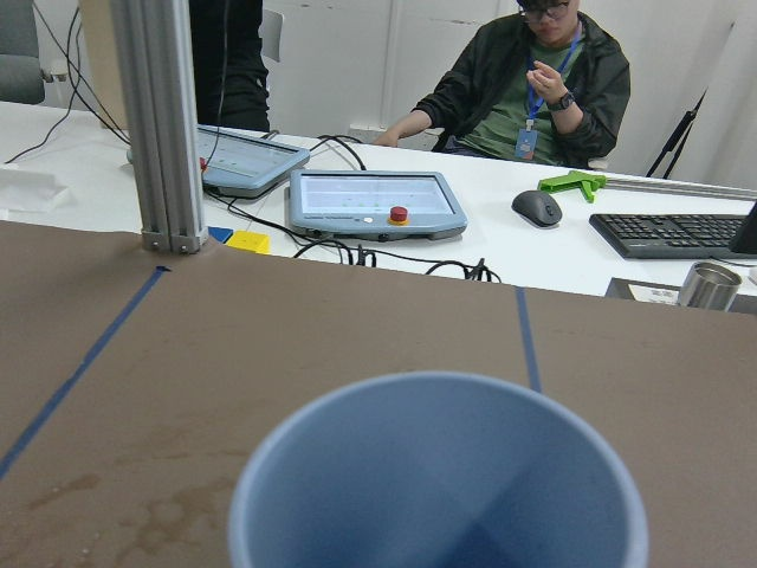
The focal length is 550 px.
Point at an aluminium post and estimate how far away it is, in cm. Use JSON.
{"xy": [160, 118], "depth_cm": 53.8}
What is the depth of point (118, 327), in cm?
51.6
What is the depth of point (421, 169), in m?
1.158
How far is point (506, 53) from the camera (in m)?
1.656
